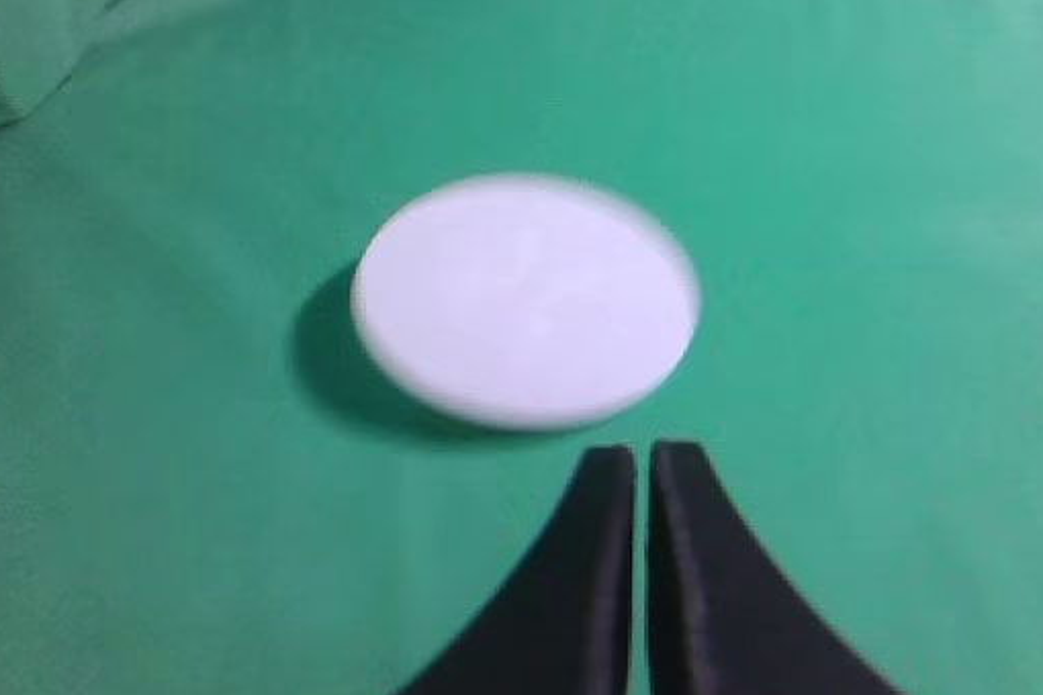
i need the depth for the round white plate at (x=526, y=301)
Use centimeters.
34.4 cm

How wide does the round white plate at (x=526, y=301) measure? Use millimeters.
117 mm

